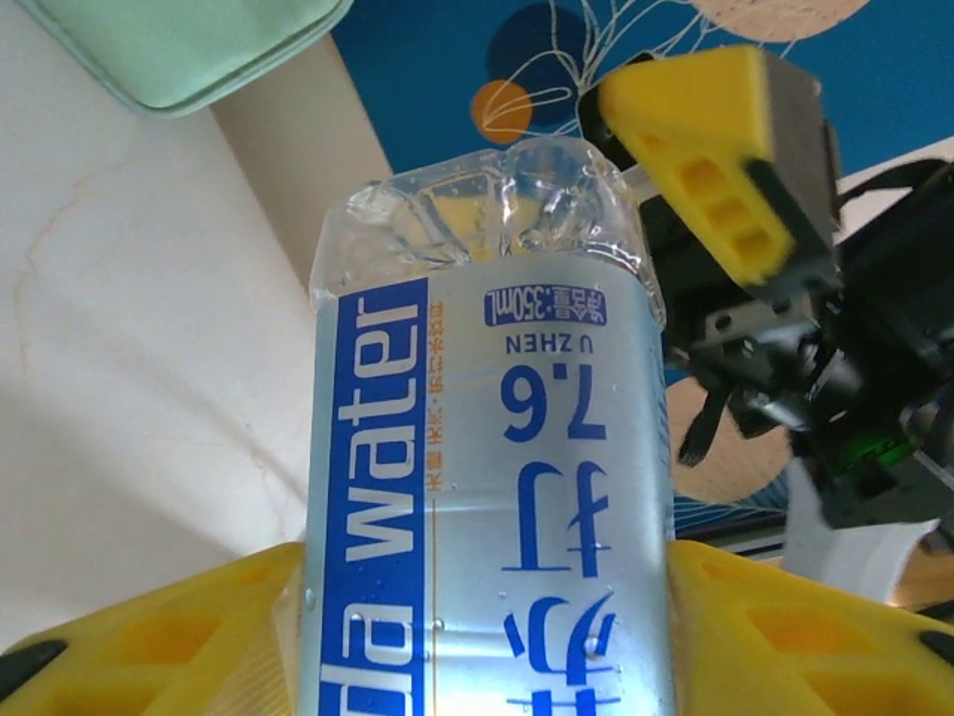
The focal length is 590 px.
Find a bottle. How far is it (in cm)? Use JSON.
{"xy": [492, 495], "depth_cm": 7.6}
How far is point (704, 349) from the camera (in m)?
0.201
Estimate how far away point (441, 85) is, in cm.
59.4
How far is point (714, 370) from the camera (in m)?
0.212
